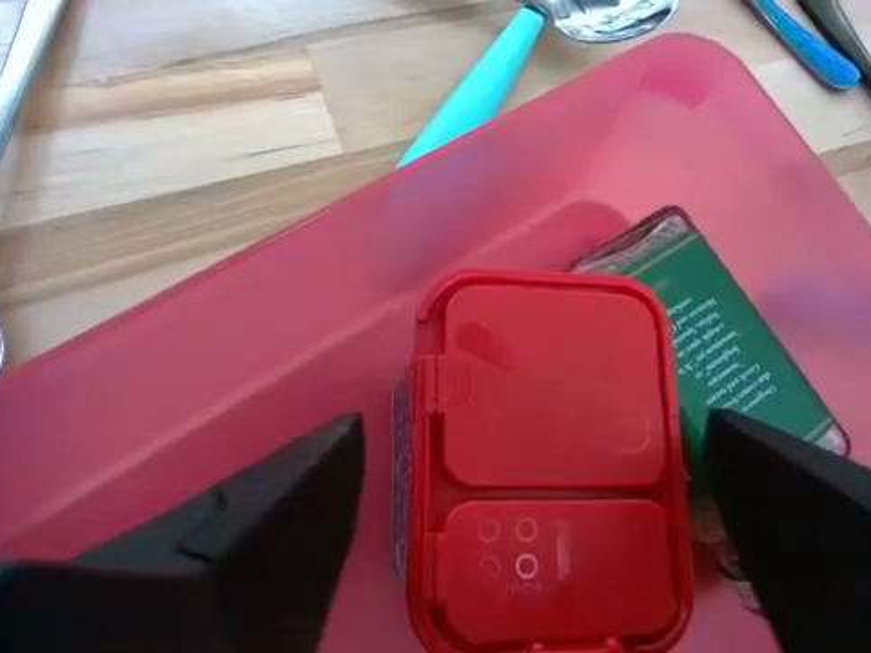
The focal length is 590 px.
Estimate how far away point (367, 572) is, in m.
0.163
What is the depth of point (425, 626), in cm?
9.0
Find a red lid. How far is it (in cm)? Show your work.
Position in the image: (552, 550)
Opposite edges: (412, 463), (679, 460)
Size in pixels = √((679 - 412)² + (463 - 460)²) = 267 px
Actual size ≈ 4.5 cm
Distance = focal length × actual size / size in pixels = 590 × 4.5 / 267 = 9.9 cm
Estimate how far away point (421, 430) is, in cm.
9.6
